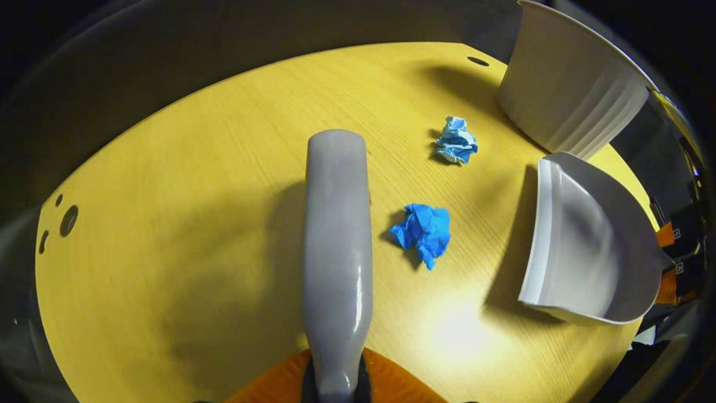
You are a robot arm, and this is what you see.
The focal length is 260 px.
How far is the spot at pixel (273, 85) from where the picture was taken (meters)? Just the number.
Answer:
0.292
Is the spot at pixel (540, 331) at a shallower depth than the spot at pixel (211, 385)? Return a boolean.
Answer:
False
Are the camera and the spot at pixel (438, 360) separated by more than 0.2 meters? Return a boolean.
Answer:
False
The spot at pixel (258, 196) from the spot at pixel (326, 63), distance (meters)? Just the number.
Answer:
0.283
